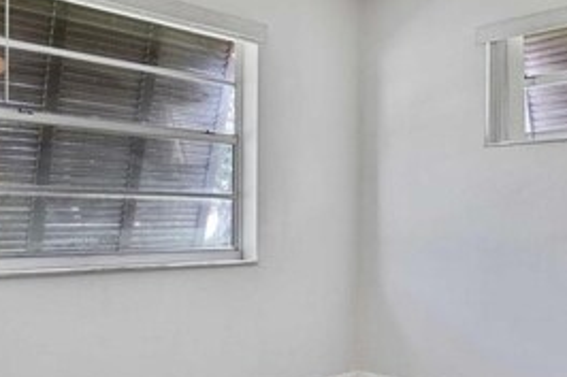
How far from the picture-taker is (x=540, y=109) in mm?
3497

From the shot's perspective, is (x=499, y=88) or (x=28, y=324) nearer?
(x=28, y=324)

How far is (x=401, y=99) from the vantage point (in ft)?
13.7

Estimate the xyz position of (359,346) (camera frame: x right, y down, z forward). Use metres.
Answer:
(0.51, 1.04, 4.36)

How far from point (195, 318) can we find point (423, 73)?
6.42 ft

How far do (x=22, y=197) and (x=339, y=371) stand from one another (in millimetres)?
2180

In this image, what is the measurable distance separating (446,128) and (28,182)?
87.4 inches

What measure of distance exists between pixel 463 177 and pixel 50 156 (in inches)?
84.7

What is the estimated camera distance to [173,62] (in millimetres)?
3719

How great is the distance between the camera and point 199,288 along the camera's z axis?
3.64 m

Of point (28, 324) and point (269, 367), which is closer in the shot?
point (28, 324)

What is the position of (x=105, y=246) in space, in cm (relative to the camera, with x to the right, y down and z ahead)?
(-85, 29, 345)

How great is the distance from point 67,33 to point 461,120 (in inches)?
82.4

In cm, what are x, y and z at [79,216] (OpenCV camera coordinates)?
(-94, 14, 337)

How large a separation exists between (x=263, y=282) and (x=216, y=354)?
49 centimetres

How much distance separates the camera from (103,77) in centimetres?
345

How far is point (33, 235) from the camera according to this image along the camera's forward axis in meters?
3.22

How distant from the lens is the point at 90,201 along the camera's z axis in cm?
340

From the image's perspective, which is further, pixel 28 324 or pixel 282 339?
pixel 282 339

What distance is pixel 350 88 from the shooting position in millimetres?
4408

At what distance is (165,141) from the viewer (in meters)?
3.67
